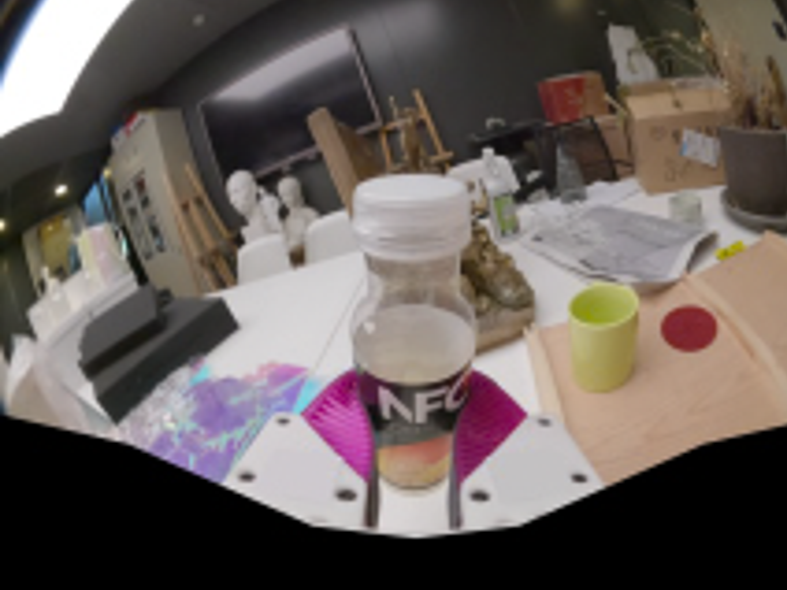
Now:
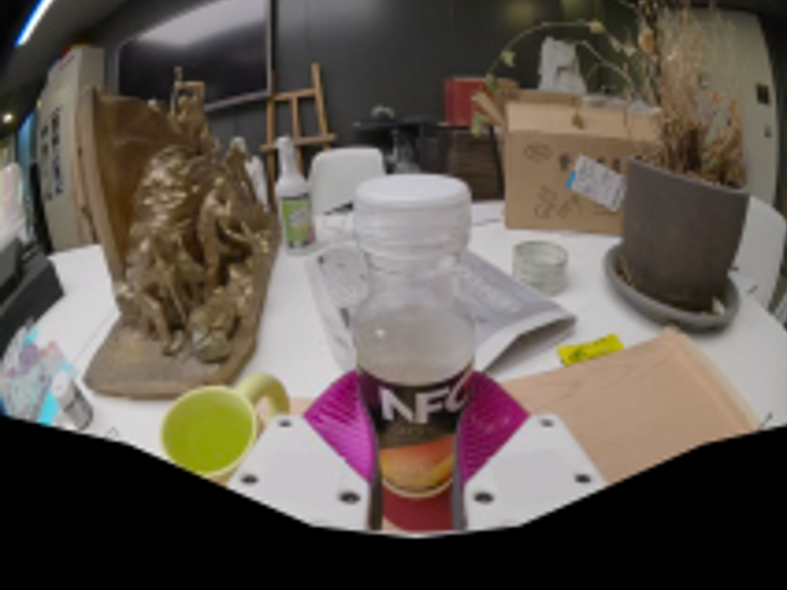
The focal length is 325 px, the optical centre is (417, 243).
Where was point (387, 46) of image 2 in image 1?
[475, 61]
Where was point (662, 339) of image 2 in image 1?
[764, 240]
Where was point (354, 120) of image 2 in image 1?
[469, 135]
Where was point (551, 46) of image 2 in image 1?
[615, 32]
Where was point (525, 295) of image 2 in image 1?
[684, 228]
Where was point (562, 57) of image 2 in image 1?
[627, 41]
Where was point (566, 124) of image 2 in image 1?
[669, 107]
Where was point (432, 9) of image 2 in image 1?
[502, 19]
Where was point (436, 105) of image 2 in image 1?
[533, 108]
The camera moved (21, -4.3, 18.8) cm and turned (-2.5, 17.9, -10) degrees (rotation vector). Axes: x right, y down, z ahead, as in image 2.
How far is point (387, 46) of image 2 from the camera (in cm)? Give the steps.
In image 1: (475, 61)
Lens distortion: too large to triangulate
Depth by eye ≈ 193.3 cm
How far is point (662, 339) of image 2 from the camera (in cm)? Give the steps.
In image 1: (764, 240)
Lens distortion: too large to triangulate
Depth by eye ≈ 30.7 cm
